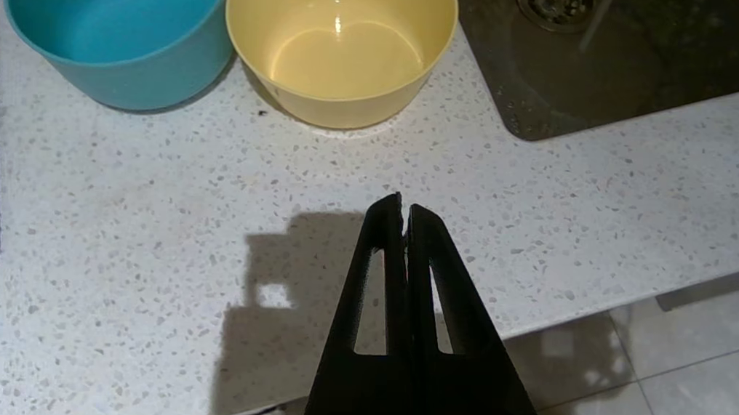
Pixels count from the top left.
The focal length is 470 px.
The spot at pixel <611, 41> has a depth from the camera of 32 cm.
The spot at pixel <150, 158> lies at a distance from the yellow bowl at <342, 38> of about 14 cm.
In camera coordinates, the yellow bowl at <342, 38> has a depth of 31 cm.
The real-world distance between the spot at pixel <88, 230> and the spot at pixel <527, 177> is approximately 25 cm.
In this image, the depth of the spot at pixel <273, 213> is roughly 27 cm.
The distance from the camera to the spot at pixel <421, 57> comes out to 30 cm.
